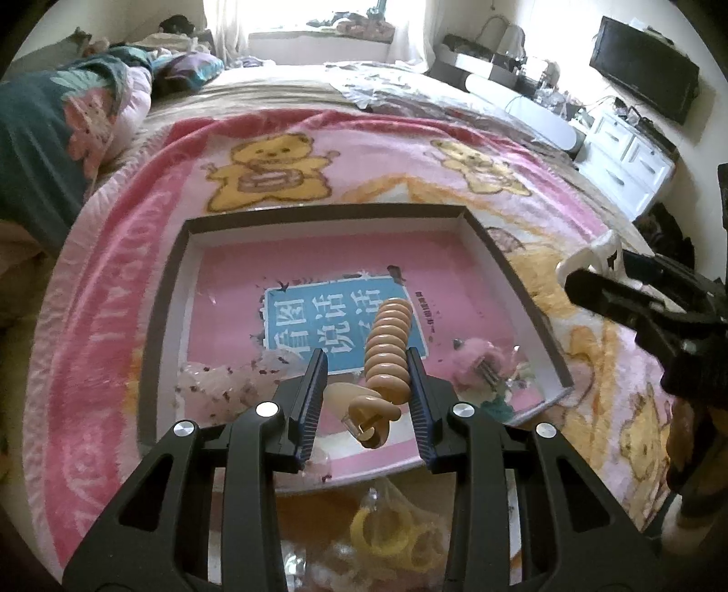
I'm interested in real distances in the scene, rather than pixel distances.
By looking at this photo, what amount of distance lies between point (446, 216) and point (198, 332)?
0.901ft

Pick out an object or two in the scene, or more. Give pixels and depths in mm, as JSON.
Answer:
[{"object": "shallow box", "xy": [169, 292], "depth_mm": 186}, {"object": "tan ribbed hair clip", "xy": [387, 349], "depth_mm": 111}, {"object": "blue label", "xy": [337, 319], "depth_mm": 220}]

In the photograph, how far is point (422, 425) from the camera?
0.262 ft

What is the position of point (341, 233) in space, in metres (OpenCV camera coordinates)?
(-0.023, -0.058, 0.282)

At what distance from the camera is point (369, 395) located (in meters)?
0.092

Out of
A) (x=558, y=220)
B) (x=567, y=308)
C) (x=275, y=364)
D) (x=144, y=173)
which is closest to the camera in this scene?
(x=275, y=364)

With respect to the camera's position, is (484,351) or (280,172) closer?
(484,351)

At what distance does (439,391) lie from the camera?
8.9 centimetres

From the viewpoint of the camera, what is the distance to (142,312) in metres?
0.198

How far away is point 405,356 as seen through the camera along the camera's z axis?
0.110 m

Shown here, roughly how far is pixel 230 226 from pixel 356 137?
0.324 meters

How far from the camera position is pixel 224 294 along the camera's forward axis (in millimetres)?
222

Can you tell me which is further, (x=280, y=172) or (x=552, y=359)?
(x=280, y=172)

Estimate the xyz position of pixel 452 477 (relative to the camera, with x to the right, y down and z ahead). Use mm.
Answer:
(62, 129, 155)

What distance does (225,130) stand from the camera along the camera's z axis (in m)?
0.397

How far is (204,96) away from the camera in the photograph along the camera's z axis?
25.98 inches

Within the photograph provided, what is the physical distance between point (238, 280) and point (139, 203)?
23.1 centimetres

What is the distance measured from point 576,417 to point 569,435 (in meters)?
0.023
